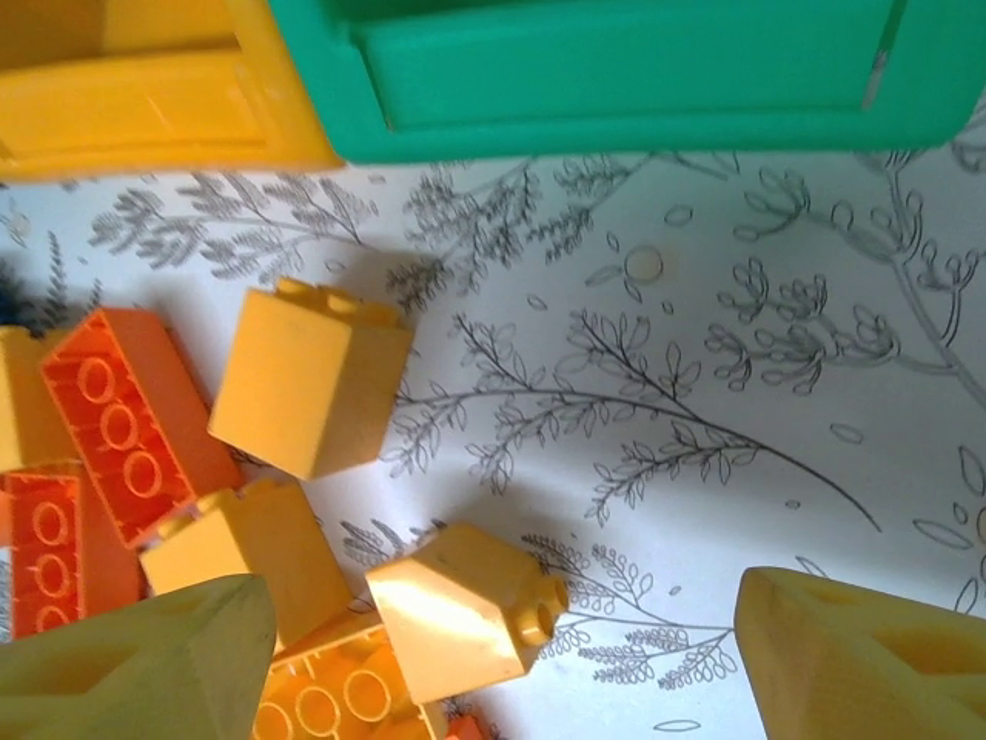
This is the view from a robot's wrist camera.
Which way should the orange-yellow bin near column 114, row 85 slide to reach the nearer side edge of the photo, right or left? left
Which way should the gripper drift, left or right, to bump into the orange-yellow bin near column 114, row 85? left
